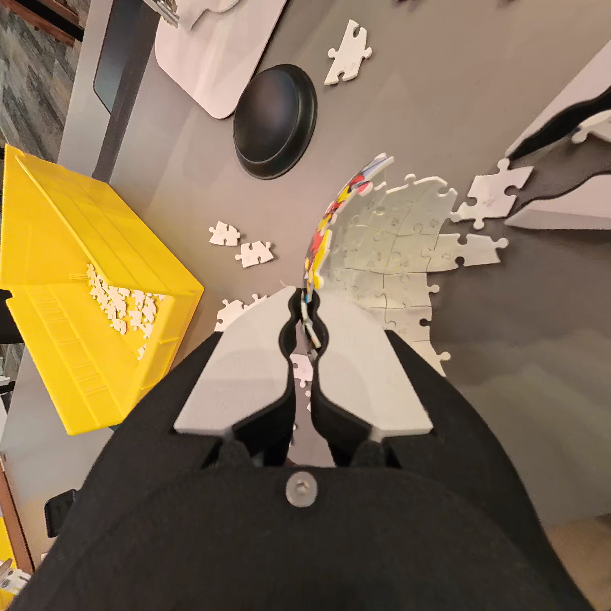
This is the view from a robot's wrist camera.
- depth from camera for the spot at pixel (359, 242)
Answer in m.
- The spot at pixel (359, 242) sits about 0.170 meters away.
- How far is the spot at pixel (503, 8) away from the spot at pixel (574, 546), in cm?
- roughly 31.8 centimeters
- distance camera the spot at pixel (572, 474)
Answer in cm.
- About 15.2 centimeters.
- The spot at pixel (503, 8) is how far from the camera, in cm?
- Somewhere near 15.0 centimeters.
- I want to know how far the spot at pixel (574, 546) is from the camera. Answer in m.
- I'd say 0.158 meters.
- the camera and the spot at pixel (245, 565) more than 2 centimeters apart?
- Yes.
